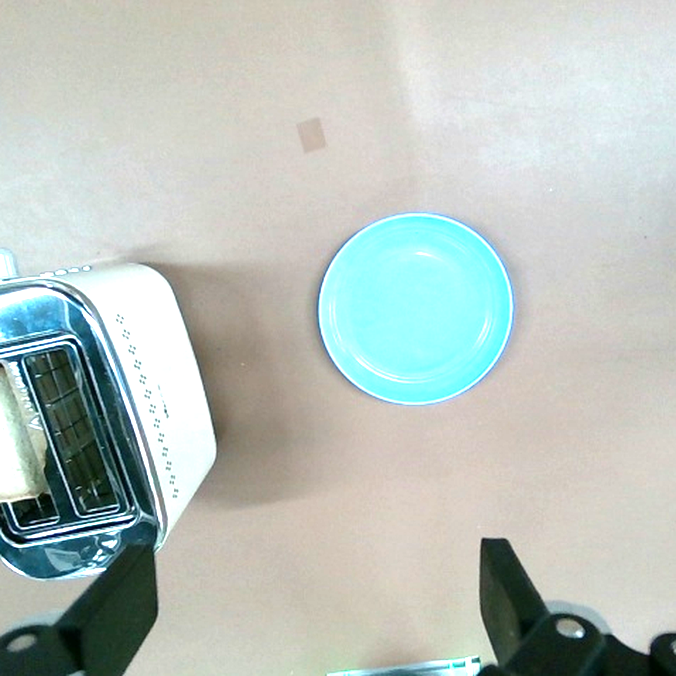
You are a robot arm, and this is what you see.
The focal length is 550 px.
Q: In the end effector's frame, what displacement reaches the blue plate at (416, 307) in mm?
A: 73 right, 65 up and 422 forward
